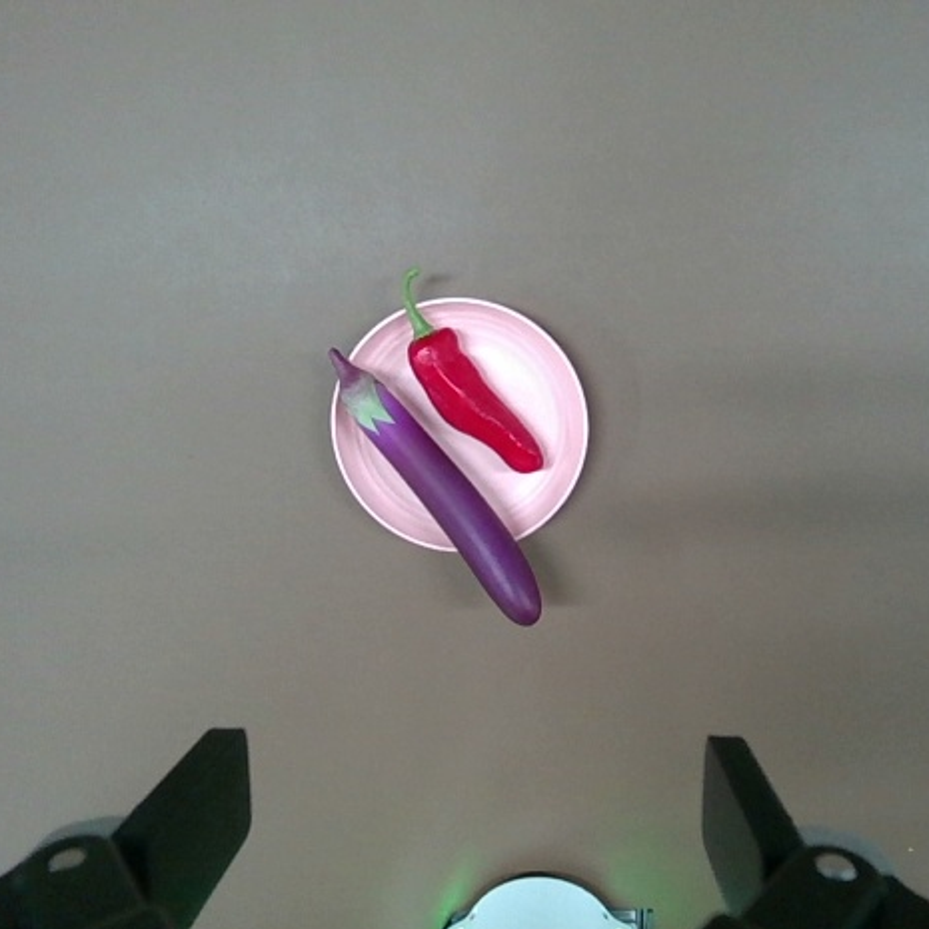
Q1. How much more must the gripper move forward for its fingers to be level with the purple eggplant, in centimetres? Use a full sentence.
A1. Moving straight along its axis, the tool tip reaches the level of the purple eggplant after 42 cm.

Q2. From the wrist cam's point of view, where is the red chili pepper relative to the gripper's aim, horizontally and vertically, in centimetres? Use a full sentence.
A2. In its own frame, the gripper should go toward the red chili pepper by 4 cm to the left and 10 cm up.

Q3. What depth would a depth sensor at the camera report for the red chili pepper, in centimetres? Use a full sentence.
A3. Looking through the camera, the red chili pepper is about 57 cm away.

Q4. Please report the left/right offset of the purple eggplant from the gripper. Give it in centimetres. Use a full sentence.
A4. I need to move sideways to line up with the purple eggplant, and the move is 4 cm to the left.

